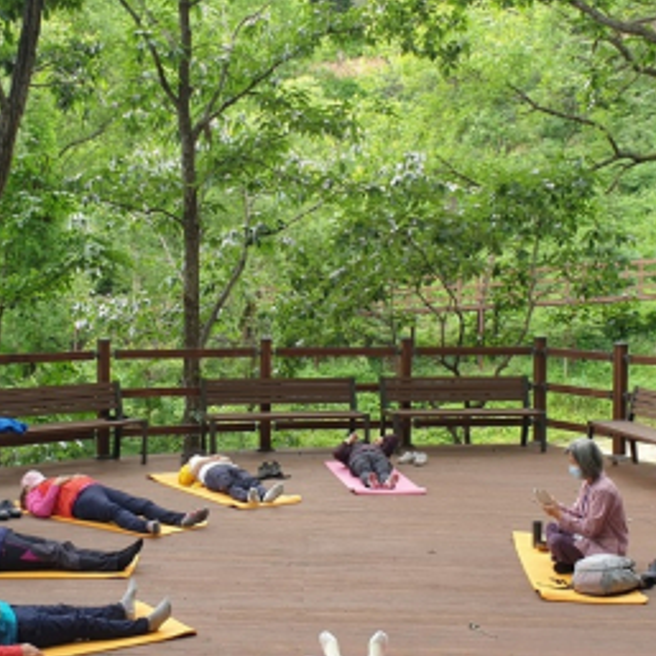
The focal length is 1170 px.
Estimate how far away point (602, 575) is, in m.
6.184
